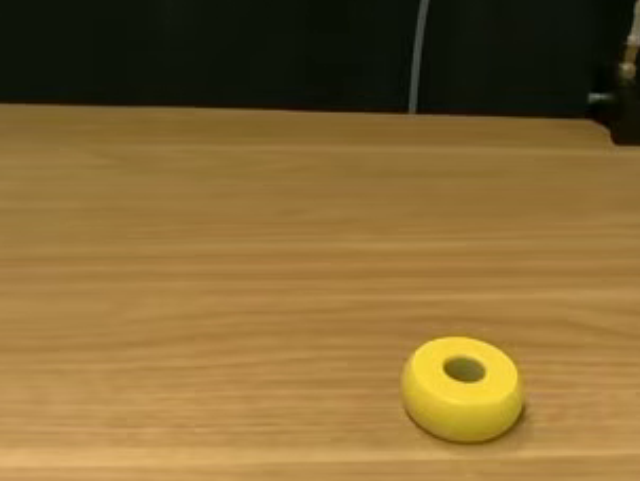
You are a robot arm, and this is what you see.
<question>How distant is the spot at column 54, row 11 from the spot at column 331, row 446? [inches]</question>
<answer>19.4 inches</answer>
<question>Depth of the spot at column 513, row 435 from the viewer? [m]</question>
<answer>0.322 meters</answer>
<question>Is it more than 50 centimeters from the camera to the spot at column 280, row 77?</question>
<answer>Yes</answer>
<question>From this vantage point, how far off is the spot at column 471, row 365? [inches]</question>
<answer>13.0 inches</answer>
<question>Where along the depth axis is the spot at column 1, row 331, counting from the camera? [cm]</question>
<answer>36.5 centimeters</answer>
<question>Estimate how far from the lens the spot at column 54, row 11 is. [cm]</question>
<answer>67.0 centimeters</answer>
